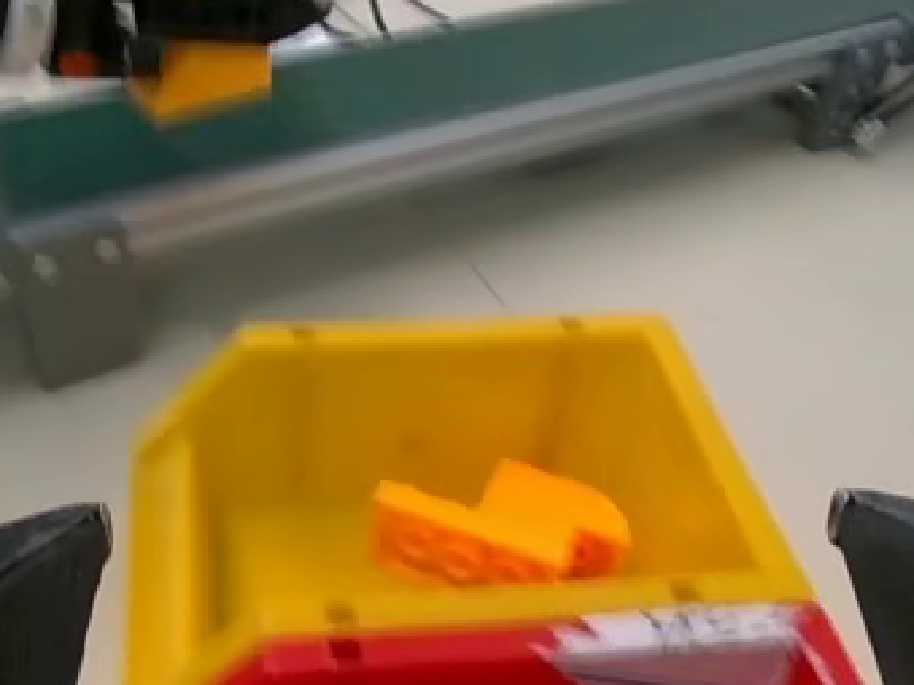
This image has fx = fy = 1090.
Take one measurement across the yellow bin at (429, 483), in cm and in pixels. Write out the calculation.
Actual size ≈ 17.6 cm
Edge pixels: (132, 545), (718, 423)
Size in the image = √((718 − 132)² + (545 − 423)²) = 599 px
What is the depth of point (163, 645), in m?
0.285
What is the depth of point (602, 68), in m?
0.529
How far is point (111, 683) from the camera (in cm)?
32.7
